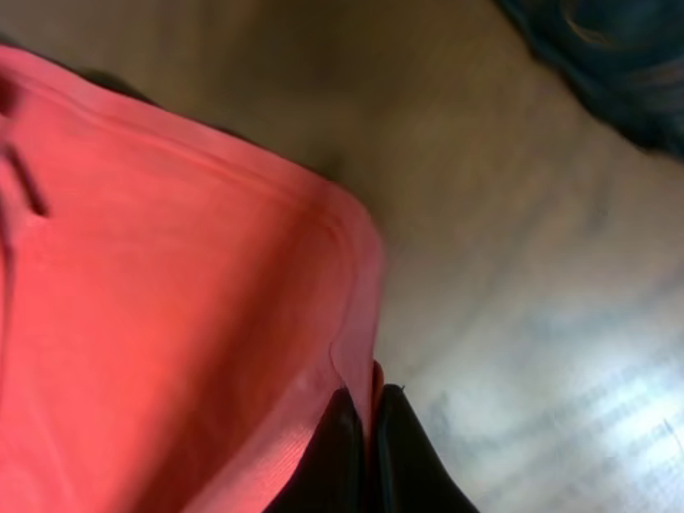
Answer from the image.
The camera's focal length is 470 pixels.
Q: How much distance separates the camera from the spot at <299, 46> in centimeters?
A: It's 20.7 cm away.
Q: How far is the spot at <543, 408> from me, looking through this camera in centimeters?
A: 20.9 cm.
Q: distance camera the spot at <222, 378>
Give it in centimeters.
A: Around 25.2 cm.
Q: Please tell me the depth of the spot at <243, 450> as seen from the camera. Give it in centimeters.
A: I'd say 25.7 cm.
